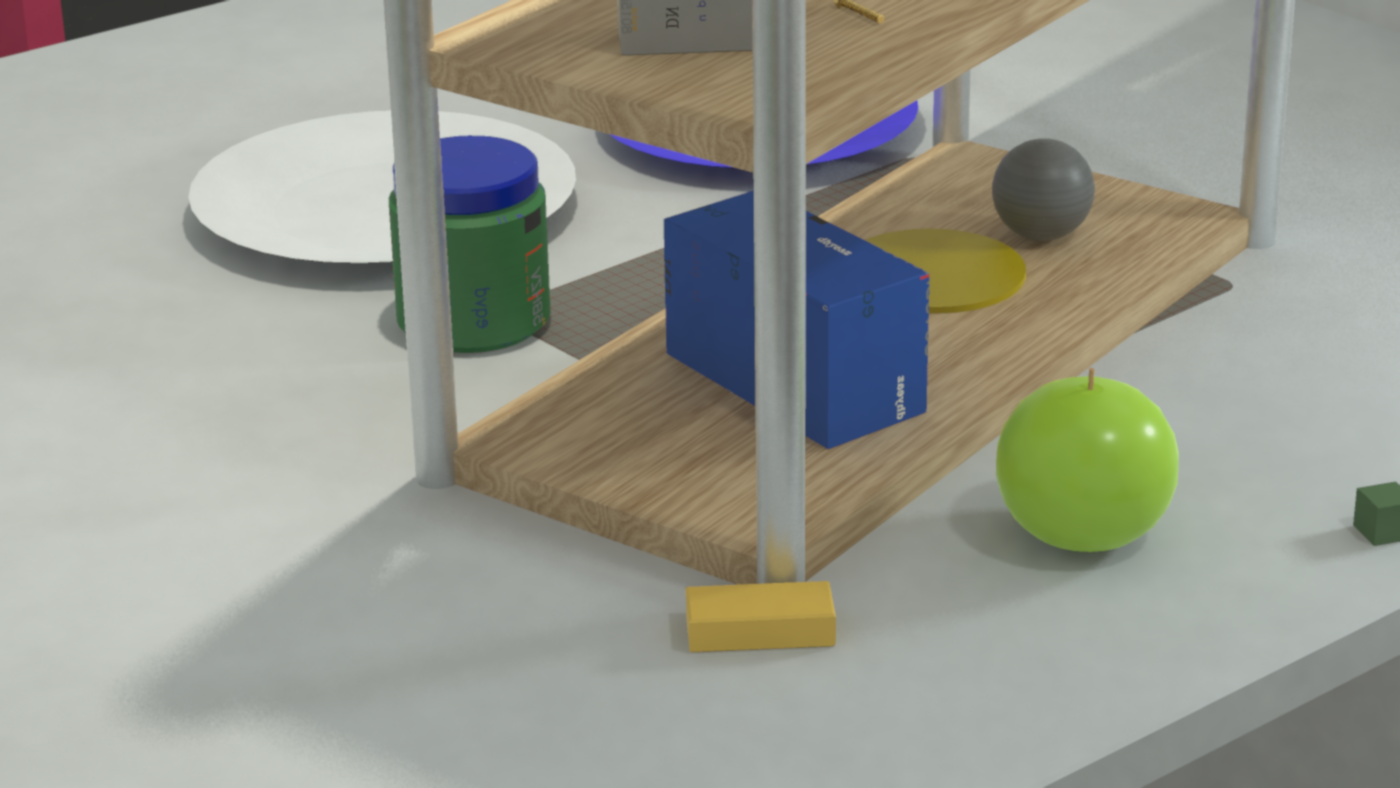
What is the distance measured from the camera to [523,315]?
157.1 centimetres

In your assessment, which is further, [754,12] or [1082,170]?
[1082,170]

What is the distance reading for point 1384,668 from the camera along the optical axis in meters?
2.171

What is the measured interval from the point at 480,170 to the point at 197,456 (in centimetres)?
21.4

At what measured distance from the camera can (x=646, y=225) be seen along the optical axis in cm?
172.0

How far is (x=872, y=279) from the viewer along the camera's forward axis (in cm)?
142.5

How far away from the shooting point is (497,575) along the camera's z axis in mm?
1369

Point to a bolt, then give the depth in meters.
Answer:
(859,10), 1.371 meters

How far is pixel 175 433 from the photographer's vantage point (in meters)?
1.499

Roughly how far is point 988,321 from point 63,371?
1.601 ft

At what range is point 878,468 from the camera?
1.418 meters

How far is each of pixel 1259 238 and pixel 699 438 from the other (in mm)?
404

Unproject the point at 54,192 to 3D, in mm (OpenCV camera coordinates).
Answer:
(-387, -121, 1776)

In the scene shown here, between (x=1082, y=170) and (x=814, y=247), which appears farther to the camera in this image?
(x=1082, y=170)

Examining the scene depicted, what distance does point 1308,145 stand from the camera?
1811 mm

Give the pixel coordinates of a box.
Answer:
[842,318]

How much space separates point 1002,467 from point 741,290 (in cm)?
17.3

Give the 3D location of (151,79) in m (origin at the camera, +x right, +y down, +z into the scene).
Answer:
(-0.359, -0.206, 1.941)

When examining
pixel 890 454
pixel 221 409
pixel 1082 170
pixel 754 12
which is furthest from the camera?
pixel 1082 170
